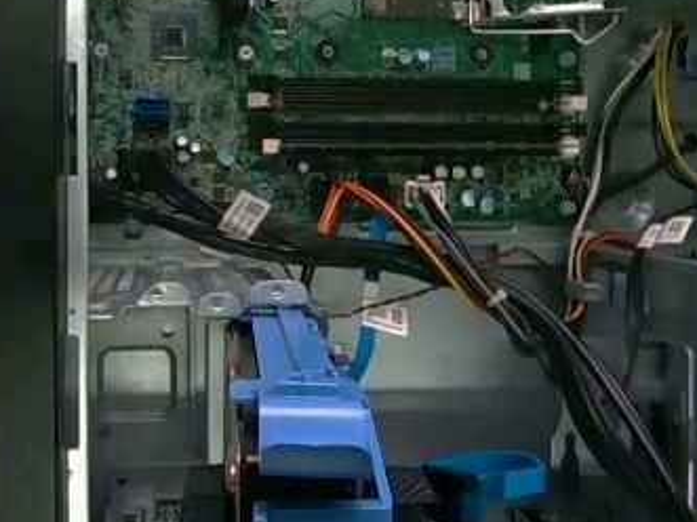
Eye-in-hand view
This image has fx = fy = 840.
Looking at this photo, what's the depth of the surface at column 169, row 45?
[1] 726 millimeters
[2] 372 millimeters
[2] 372 millimeters
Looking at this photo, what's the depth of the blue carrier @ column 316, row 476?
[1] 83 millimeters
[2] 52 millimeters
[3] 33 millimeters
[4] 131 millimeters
[4] 131 millimeters
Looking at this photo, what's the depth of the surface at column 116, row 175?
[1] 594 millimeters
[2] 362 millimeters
[2] 362 millimeters
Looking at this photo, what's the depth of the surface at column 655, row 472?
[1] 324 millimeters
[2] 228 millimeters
[1] 324 millimeters
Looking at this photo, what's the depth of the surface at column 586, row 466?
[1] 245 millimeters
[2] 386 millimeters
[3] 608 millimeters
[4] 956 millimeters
[2] 386 millimeters
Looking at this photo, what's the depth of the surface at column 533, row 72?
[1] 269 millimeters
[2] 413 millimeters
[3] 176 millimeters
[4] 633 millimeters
[2] 413 millimeters
